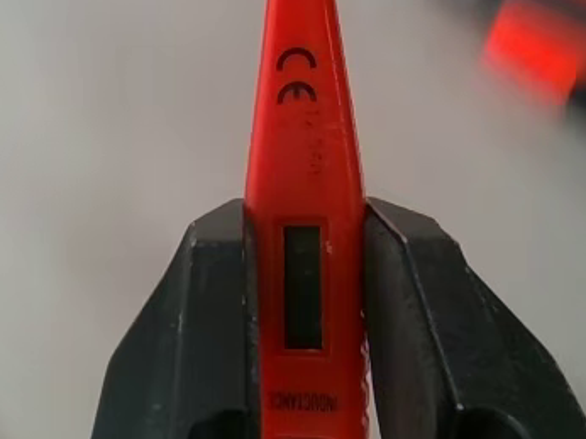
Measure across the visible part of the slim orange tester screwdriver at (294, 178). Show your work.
Real size ≈ 1.6 cm
Edge pixels: (247, 179), (362, 177)
Size in the image = √((362 − 247)² + (179 − 177)²) = 115 px
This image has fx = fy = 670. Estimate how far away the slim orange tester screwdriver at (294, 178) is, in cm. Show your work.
Depth = focal length × real size ÷ size in the image = 670 × 1.6 ÷ 115 = 9.3 cm
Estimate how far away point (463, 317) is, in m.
0.069
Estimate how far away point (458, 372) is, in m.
0.064
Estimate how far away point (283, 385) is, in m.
0.090
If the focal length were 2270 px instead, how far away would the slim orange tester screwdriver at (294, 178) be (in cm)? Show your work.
Depth = focal length × real size ÷ size in the image = 2270 × 1.6 ÷ 115 = 31.6 cm
